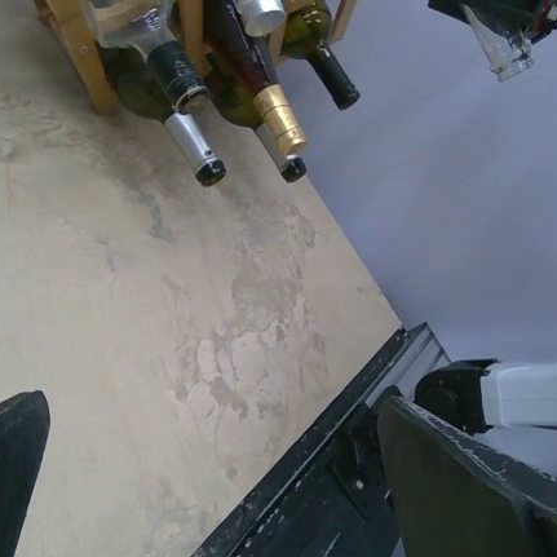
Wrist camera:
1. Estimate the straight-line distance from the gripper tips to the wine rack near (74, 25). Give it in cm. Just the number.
39.3
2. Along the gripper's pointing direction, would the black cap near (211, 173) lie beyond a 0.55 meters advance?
no
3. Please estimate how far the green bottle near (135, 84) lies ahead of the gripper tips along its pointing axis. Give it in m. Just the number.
0.408
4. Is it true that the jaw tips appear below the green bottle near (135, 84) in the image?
yes
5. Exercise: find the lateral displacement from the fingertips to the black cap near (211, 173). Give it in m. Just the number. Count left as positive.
0.019
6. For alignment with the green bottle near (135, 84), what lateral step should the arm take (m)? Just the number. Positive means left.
0.088
